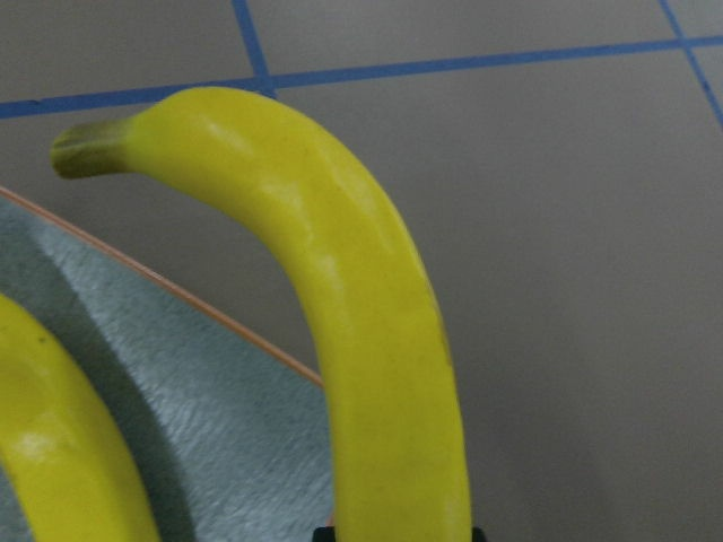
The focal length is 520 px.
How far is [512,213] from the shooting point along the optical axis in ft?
1.298

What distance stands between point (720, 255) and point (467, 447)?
0.305 meters

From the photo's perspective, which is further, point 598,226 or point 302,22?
point 598,226

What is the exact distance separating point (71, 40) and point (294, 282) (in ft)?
0.887

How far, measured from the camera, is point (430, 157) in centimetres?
38.4

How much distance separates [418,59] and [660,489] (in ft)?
1.197

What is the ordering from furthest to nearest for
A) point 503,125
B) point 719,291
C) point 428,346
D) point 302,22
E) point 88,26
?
point 719,291, point 503,125, point 302,22, point 88,26, point 428,346

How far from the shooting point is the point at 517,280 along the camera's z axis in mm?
382

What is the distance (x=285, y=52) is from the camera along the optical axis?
1.199ft

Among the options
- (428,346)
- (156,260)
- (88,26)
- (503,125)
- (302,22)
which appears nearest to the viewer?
(428,346)

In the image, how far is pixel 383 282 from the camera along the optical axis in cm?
14.2

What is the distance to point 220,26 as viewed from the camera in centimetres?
35.4

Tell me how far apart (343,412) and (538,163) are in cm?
33.8

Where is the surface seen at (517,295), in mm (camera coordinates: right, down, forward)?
(113, 16, 379)

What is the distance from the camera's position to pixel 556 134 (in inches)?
17.00

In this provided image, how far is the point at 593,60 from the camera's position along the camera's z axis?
0.470 m

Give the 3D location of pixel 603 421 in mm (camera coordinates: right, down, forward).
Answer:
(173, 106, 375)

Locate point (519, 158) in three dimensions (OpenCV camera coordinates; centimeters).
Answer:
(12.4, -9.0, 41.2)

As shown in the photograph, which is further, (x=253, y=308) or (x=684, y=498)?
(x=684, y=498)

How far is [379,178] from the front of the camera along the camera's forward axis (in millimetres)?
364

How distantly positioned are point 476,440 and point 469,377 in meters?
0.040

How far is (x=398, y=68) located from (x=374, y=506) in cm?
33.8
